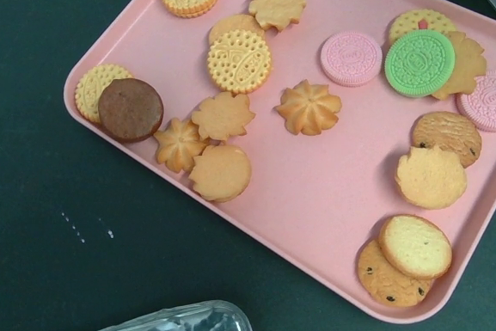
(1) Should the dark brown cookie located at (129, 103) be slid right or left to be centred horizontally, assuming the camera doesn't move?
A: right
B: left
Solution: A: right
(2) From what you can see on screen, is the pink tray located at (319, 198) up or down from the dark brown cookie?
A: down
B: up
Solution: A: down
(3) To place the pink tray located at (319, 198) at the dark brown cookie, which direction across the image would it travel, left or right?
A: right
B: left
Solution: B: left
